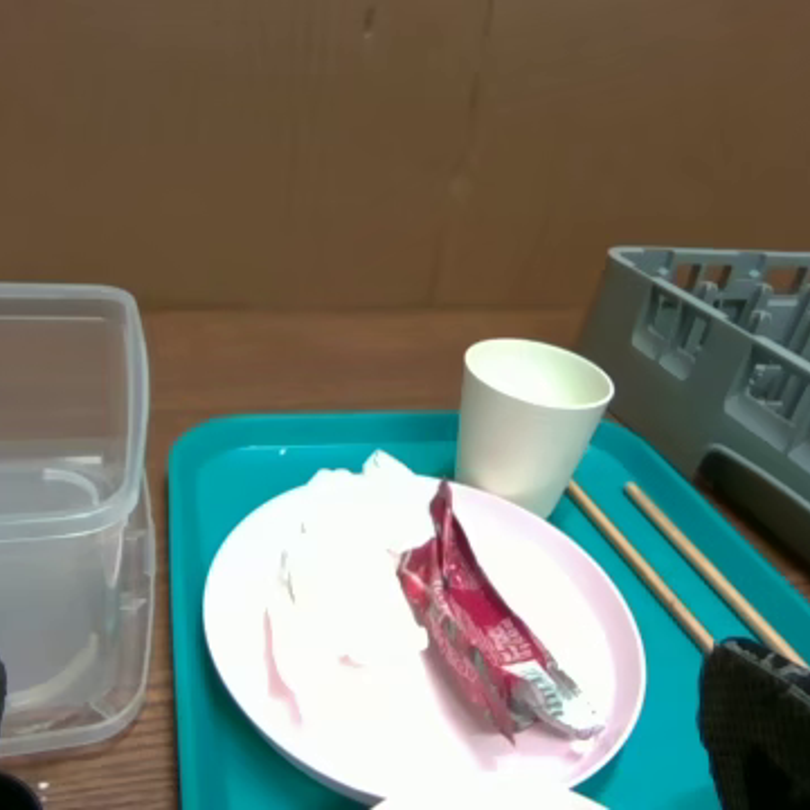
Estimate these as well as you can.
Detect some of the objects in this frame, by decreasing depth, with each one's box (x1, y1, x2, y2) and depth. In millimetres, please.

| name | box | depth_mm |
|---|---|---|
| white cup | [457, 340, 614, 518] | 357 |
| white crumpled napkin | [268, 450, 434, 716] | 312 |
| red snack wrapper | [398, 482, 603, 740] | 283 |
| pink plate | [202, 484, 646, 803] | 282 |

